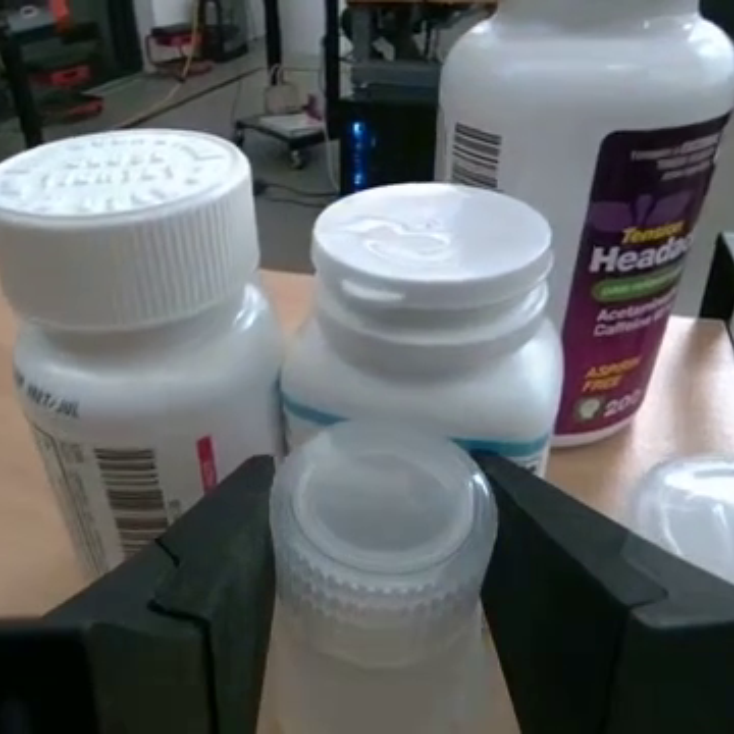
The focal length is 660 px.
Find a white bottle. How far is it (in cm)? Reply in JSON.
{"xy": [119, 211], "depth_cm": 9.2}
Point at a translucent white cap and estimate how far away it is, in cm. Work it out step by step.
Pixel: (380, 500)
Edges: (384, 425), (384, 665)
Size in pixels = 665 − 425 = 240 px
Actual size ≈ 3.3 cm
Distance = focal length × actual size ÷ size in pixels = 660 × 3.3 ÷ 240 = 9.1 cm
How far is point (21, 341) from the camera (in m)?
0.111
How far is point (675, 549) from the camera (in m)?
0.080
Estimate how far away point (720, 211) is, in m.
2.539
